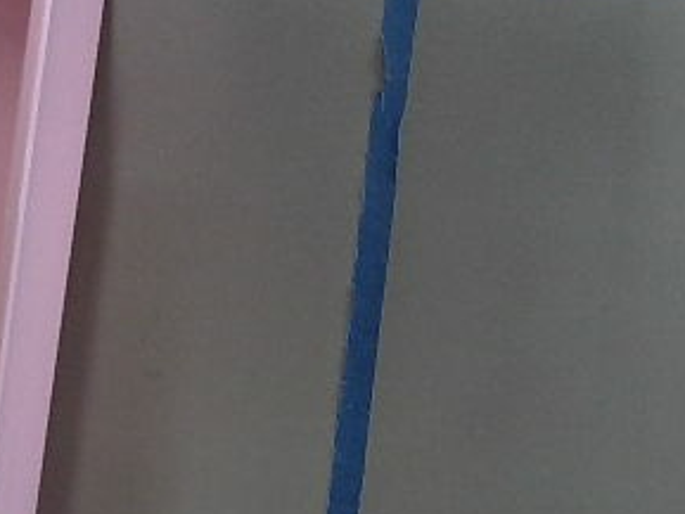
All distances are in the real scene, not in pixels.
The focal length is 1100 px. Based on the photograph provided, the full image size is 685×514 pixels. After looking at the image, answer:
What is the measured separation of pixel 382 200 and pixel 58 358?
0.11 meters

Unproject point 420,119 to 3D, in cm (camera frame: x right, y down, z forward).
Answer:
(2.4, -4.2, 34.1)

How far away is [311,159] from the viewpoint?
1.112 feet

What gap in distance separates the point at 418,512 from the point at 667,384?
0.09 m

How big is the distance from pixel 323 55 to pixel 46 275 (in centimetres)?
11.2

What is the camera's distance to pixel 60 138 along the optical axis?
0.898 feet

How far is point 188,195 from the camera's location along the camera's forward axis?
33.7 cm

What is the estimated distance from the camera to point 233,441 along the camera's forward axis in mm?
338

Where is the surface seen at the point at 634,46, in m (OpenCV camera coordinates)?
(0.089, -0.065, 0.344)

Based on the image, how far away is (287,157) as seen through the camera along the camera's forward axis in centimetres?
33.8

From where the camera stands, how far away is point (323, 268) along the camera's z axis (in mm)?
339

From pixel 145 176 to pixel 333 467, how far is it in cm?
10.8

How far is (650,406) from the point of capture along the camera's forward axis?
0.34m

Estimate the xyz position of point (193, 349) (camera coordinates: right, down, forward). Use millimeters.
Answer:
(-46, 29, 337)

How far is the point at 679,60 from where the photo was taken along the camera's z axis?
345mm

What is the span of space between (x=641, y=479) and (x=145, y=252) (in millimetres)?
169

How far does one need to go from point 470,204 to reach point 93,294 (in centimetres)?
12.0

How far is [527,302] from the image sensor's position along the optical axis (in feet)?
1.12
